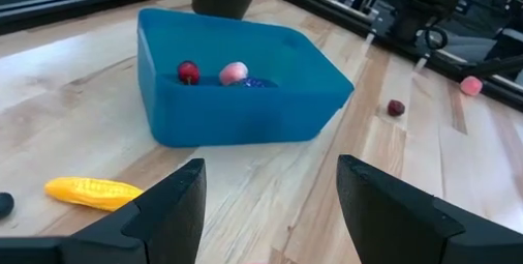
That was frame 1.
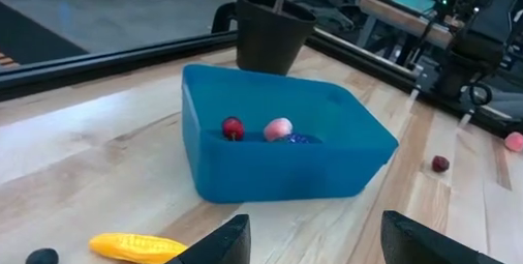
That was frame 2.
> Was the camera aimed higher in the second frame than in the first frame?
Yes.
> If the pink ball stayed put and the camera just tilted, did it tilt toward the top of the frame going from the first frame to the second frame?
Yes.
